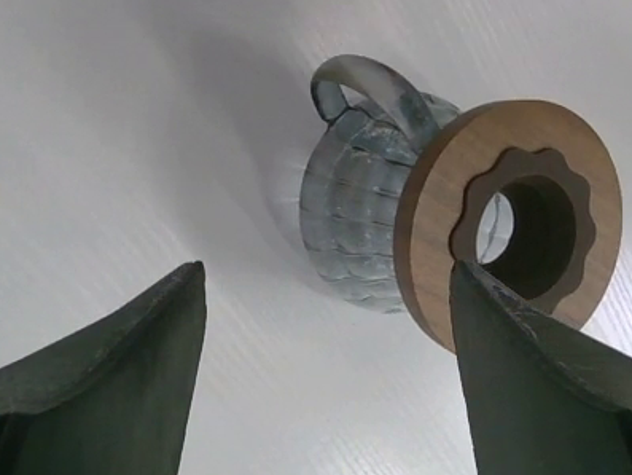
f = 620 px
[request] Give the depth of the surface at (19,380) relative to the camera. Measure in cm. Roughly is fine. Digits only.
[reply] 8
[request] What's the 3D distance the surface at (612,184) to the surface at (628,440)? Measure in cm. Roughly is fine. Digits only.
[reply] 20
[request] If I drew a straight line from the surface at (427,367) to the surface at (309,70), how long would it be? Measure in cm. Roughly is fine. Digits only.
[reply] 18
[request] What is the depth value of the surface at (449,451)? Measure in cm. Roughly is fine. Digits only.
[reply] 37
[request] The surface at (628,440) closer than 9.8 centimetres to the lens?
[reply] Yes
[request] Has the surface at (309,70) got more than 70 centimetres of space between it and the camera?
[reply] No
